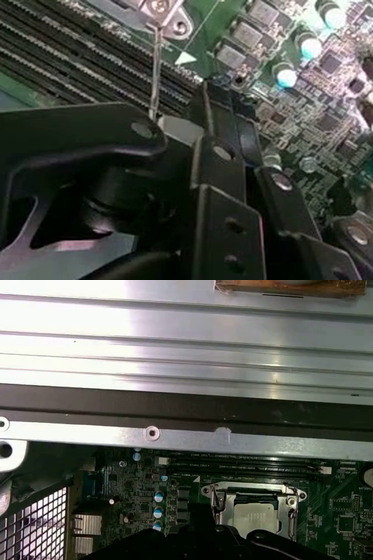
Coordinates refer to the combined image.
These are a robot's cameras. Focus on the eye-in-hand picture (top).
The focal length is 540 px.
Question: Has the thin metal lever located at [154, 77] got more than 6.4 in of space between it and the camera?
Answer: Yes

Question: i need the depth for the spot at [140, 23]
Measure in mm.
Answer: About 207 mm

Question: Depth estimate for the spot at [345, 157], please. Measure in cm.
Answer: About 23.9 cm

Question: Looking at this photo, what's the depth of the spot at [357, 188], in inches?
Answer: About 9.5 in

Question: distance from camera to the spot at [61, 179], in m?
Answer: About 0.096 m

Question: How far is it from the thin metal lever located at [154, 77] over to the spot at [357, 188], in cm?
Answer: About 10.3 cm

